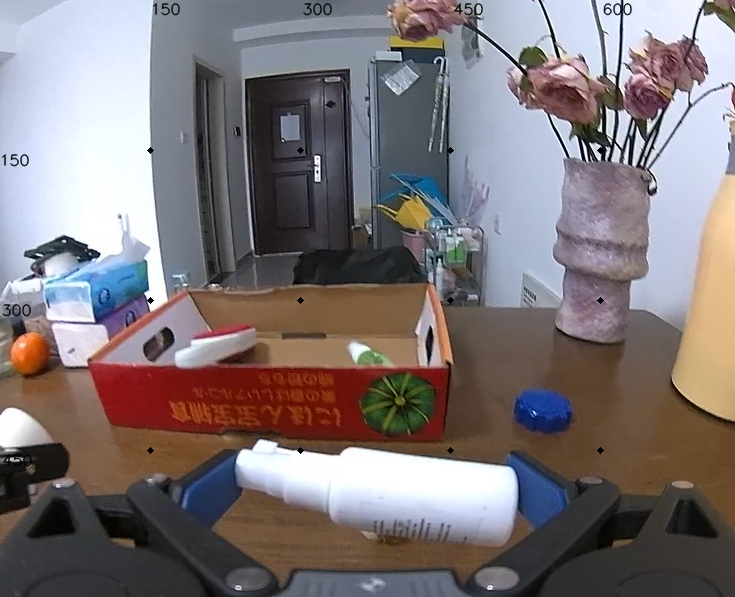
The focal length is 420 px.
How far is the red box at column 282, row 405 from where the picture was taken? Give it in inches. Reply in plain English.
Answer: Close to 12.9 inches.
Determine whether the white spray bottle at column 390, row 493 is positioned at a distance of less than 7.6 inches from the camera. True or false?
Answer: true
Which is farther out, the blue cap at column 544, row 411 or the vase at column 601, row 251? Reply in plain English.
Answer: The more distant is the vase.
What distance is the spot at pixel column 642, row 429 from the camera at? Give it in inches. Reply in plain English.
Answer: The spot at pixel column 642, row 429 sits about 12.8 inches away.
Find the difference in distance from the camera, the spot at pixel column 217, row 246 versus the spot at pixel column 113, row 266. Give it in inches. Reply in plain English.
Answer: by 136.4 inches
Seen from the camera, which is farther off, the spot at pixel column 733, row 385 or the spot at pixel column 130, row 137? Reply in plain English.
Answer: The farther one is the spot at pixel column 130, row 137.
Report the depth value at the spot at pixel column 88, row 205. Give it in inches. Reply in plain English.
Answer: Looks like 98.9 inches.
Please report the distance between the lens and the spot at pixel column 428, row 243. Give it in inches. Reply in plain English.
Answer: Roughly 89.4 inches from the viewpoint.
